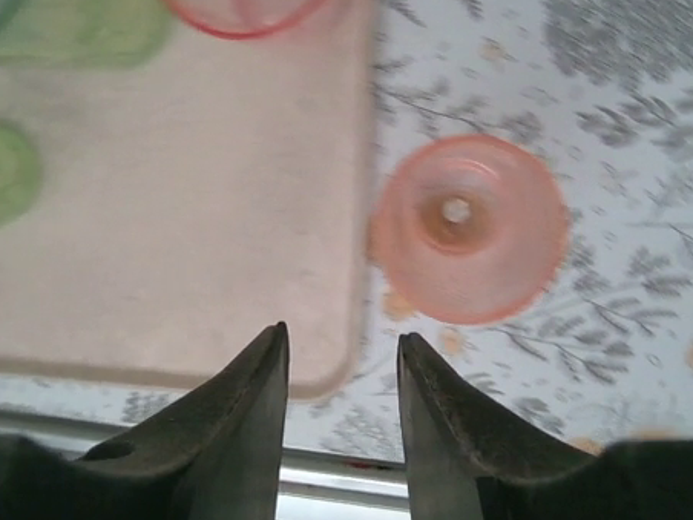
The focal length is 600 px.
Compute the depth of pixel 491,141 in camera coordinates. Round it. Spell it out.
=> twenty-three centimetres
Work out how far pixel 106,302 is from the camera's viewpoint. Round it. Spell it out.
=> thirty-seven centimetres
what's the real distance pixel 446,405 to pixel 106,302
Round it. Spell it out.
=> thirty-two centimetres
